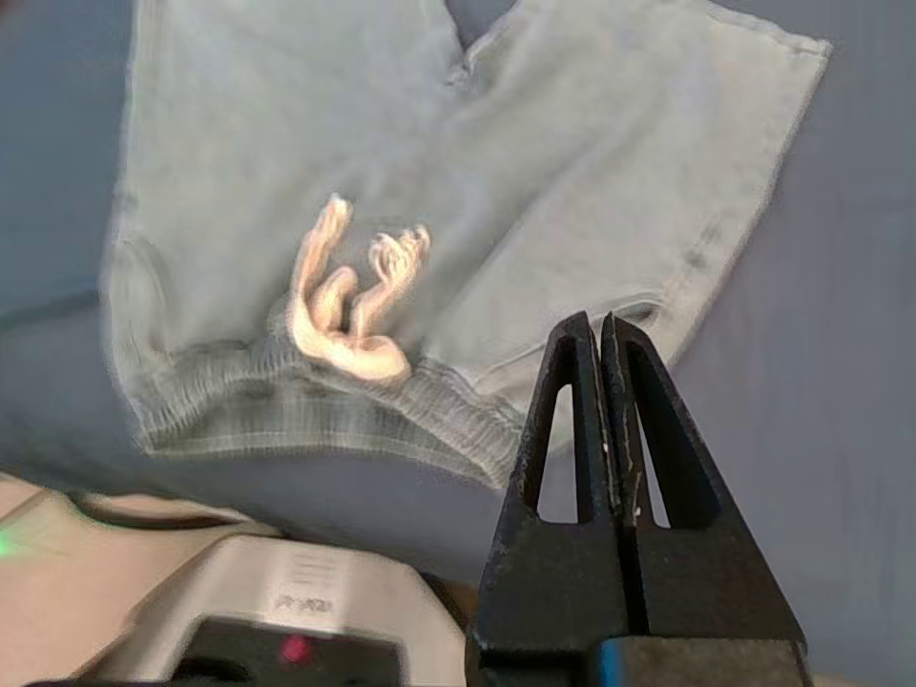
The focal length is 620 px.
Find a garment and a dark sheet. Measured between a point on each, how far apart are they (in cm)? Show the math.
Garment: pixel (574, 146), depth ≈ 48.3 cm
Dark sheet: pixel (914, 370), depth ≈ 40.0 cm
Gap in the image plane ≈ 27.9 cm
Depth gap = 48.3 - 40.0 = 8.3 cm
Total distance = √(gap in the image plane² + depth gap²) = √(27.9² + 8.3²) = 29.1 cm
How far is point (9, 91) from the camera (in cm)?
56.8
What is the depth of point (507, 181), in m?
0.479
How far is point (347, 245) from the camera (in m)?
0.483
